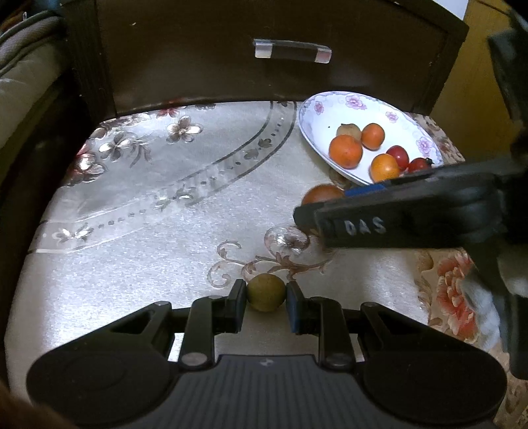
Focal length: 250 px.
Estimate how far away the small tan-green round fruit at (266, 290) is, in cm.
15.4
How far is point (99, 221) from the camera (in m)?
0.18
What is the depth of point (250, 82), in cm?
26.9
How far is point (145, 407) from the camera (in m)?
0.04
